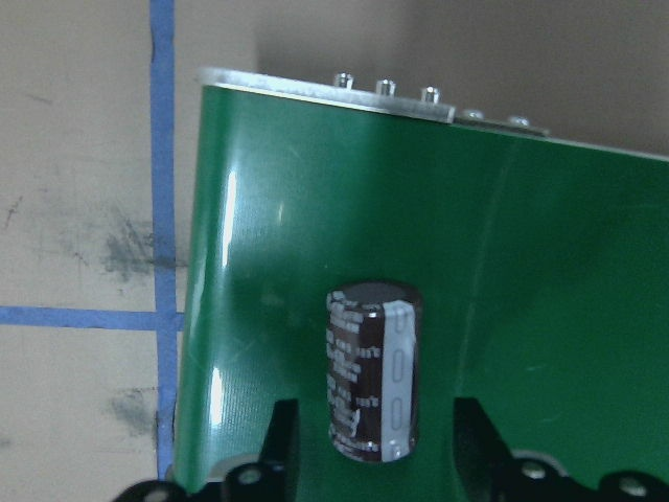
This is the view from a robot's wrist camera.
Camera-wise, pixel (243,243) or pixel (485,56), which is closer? pixel (243,243)
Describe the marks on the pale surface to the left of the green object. The pale surface has dark grey smudges and scuffs on it.
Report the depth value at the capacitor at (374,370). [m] around 0.158 m
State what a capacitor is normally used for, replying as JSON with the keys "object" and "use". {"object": "capacitor", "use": "storing and releasing electrical charge in a circuit"}
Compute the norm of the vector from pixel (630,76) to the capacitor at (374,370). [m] around 0.182 m
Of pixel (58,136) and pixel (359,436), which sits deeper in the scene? pixel (58,136)
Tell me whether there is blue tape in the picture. Yes, there are strips of blue tape on the left side.
